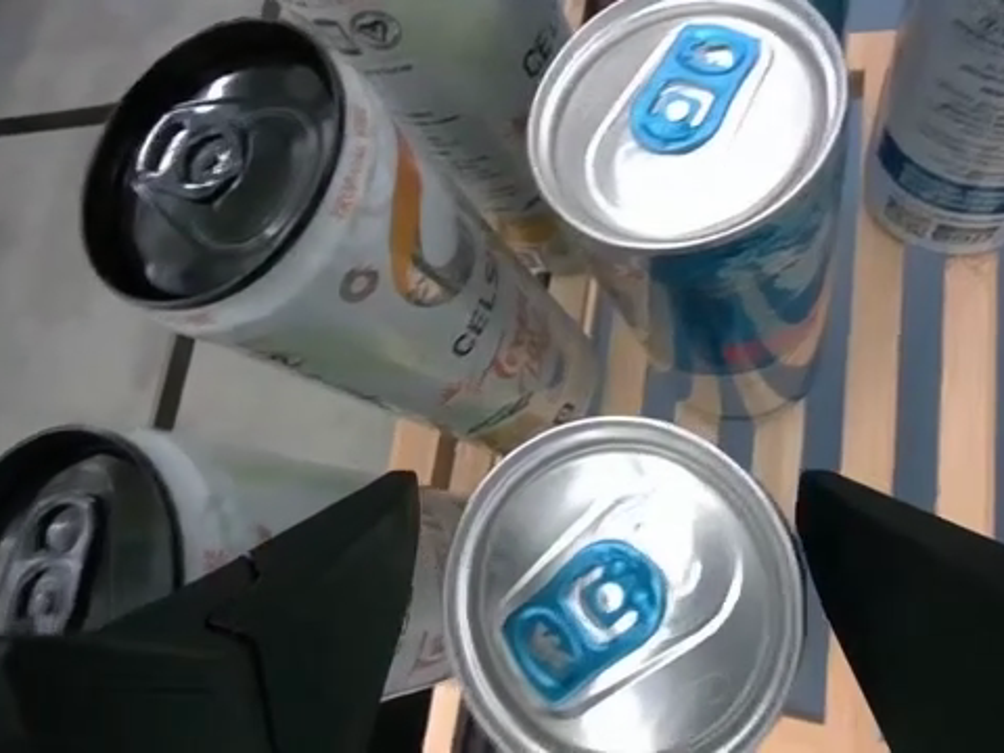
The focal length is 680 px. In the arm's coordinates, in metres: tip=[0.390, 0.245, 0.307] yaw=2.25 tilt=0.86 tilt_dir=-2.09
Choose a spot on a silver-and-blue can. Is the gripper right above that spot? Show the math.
Silver-and-blue can: at (687, 139)
Spot straight below the gripper: (609, 501)
Offset right in the picture ≈ 0.022 m
Offset up in the picture ≈ 0.050 m
Picture right, in the arm's axes = (cos(yaw), sin(yaw)) = (cos(2.25), sin(2.25)) = (-0.628, 0.778)
Picture up, in the arm's axes = (-sin(yaw), cos(yaw)) = (-0.778, -0.628)
Move = offset right · picture right + offset up · picture up = 0.022 · (-0.628, 0.778) + 0.050 · (-0.778, -0.628) = (-0.053, -0.014) m
New position = tip + move = (0.390, 0.245) + (-0.053, -0.014) = (0.337, 0.231) m
Length of the move = √((-0.053)² + (-0.014)²) = 0.055 m
Lined up (within 0.02 m)? 0.055 ≥ 0.02, so no
